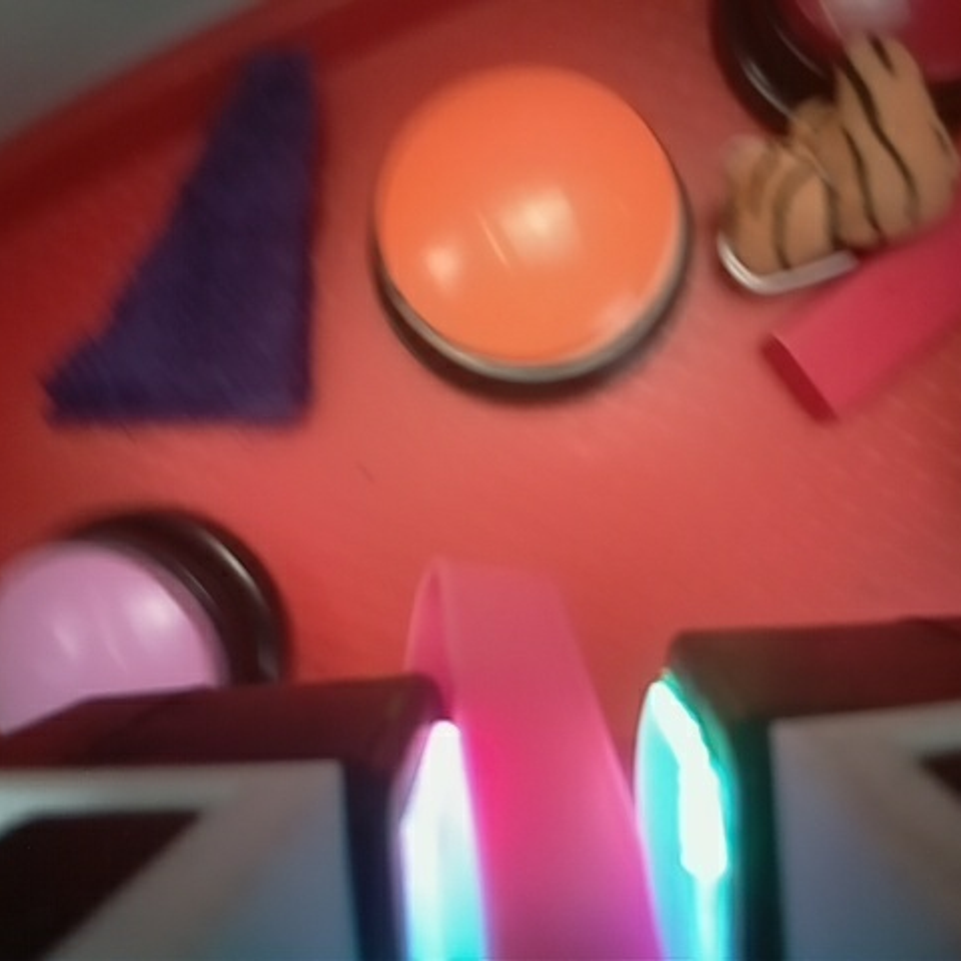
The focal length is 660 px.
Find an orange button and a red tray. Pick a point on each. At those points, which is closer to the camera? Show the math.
Orange button: at (531, 221), depth ≈ 15.1 cm
Red tray: at (681, 499), depth ≈ 19.1 cm
Comparison: 15.1 < 19.1
Answer: orange button
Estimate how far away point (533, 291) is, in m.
0.15
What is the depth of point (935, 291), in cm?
17.1
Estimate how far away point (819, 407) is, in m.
0.18
